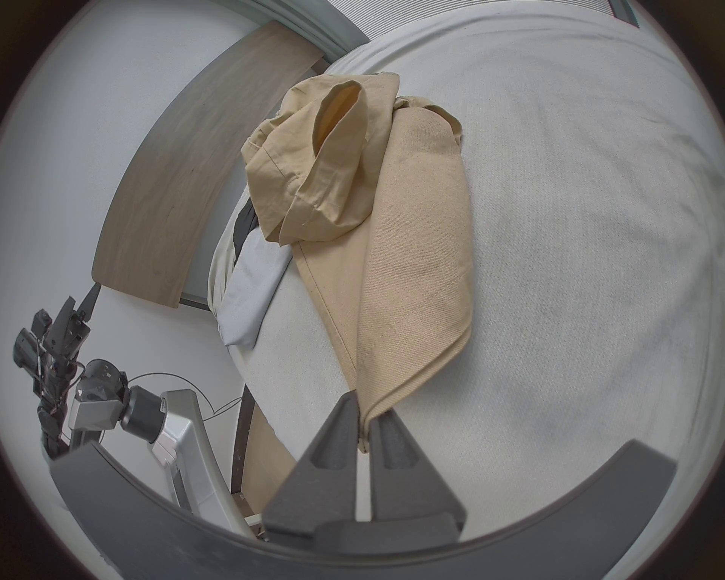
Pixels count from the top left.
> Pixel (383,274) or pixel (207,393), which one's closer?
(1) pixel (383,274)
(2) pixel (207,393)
1
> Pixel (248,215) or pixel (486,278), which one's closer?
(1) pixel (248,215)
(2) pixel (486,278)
2
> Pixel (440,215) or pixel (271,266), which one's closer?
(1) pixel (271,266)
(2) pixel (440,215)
2
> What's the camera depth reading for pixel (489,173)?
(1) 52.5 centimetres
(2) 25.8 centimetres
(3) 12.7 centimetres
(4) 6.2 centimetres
3
